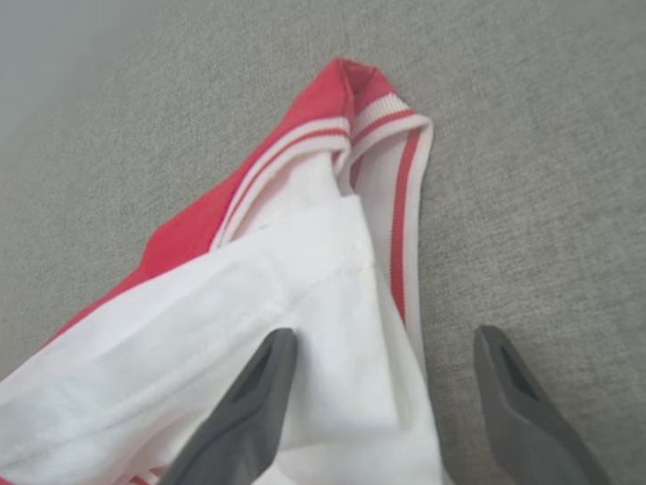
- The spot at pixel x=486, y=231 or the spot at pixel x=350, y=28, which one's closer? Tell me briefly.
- The spot at pixel x=486, y=231 is nearer.
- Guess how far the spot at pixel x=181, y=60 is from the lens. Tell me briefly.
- Depth: 23.8 cm.
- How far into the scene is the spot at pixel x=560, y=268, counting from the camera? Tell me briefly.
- 9.3 cm or so.
